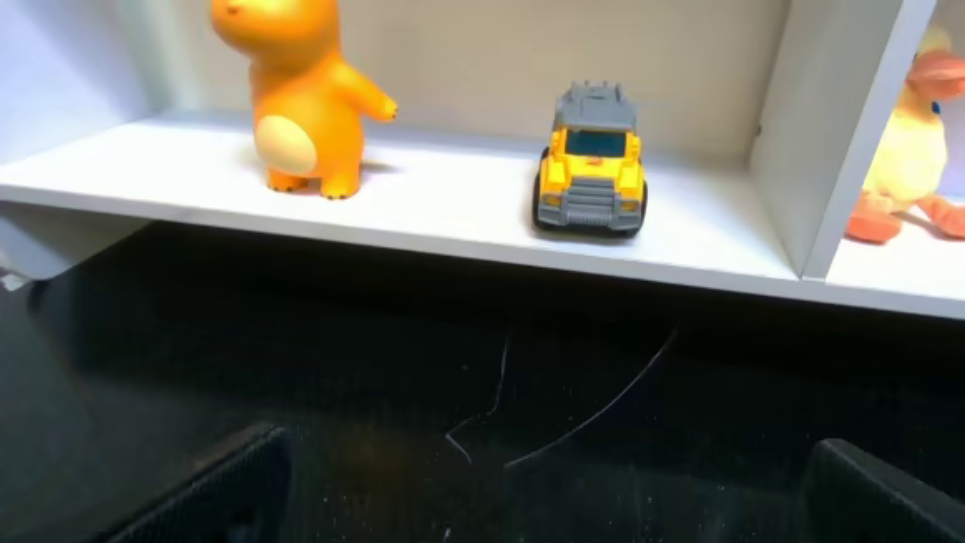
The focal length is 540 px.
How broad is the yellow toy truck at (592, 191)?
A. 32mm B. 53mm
B. 53mm

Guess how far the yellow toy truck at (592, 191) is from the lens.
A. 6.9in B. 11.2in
B. 11.2in

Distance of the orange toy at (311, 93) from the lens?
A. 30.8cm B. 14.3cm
A. 30.8cm

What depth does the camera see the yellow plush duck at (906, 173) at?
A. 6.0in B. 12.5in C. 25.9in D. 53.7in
B. 12.5in

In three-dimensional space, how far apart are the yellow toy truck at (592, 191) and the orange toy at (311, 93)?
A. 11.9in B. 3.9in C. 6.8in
C. 6.8in

